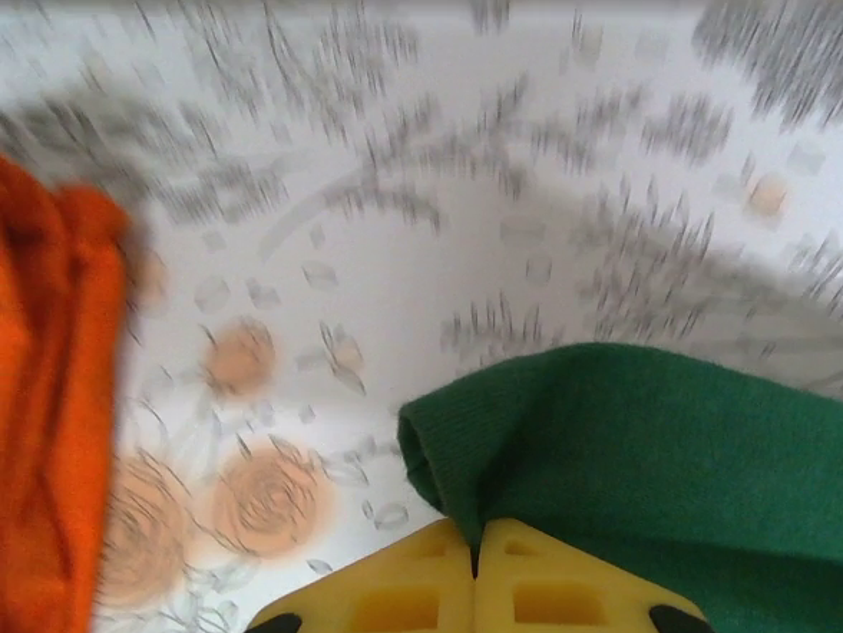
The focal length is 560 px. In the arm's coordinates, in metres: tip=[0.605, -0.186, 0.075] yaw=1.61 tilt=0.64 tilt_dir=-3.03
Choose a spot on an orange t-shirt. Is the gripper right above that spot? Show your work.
Orange t-shirt: pixel (50, 428)
Going straight down, the gripper lands at: (484, 514)
Error right in the picture: about -0.106 m
Error up in the picture: about 0.022 m
Picture right, in the arm's axes = (cos(yaw), sin(yaw)) = (cos(1.61), sin(1.61)) = (-0.039, 0.999)
Picture up, in the arm's axes = (-sin(yaw), cos(yaw)) = (-0.999, -0.039)
Move = error right * picture right + error up * picture up = -0.106 * (-0.039, 0.999) + 0.022 * (-0.999, -0.039) = (-0.018, -0.107) m
Goal = tip + move = (0.605, -0.186) + (-0.018, -0.107) = (0.587, -0.293) m
Distance to move = sqrt((-0.018)^2 + (-0.107)^2) = 0.109 m
Lined up (within 0.02 m)? 0.109 >= 0.02, so no
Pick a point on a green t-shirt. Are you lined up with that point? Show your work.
Green t-shirt: pixel (717, 471)
Going straight down, the gripper lands at: (484, 514)
Error right in the picture: about 0.054 m
Error up in the picture: about 0.010 m
Picture right, in the arm's axes = (cos(yaw), sin(yaw)) = (cos(1.61), sin(1.61)) = (-0.039, 0.999)
Picture up, in the arm's axes = (-sin(yaw), cos(yaw)) = (-0.999, -0.039)
Move = error right * picture right + error up * picture up = 0.054 * (-0.039, 0.999) + 0.010 * (-0.999, -0.039) = (-0.012, 0.054) m
Goal = tip + move = (0.605, -0.186) + (-0.012, 0.054) = (0.593, -0.132) m
Distance to move = sqrt((-0.012)^2 + 0.054^2) = 0.055 m
Lined up (within 0.02 m)? 0.055 >= 0.02, so no
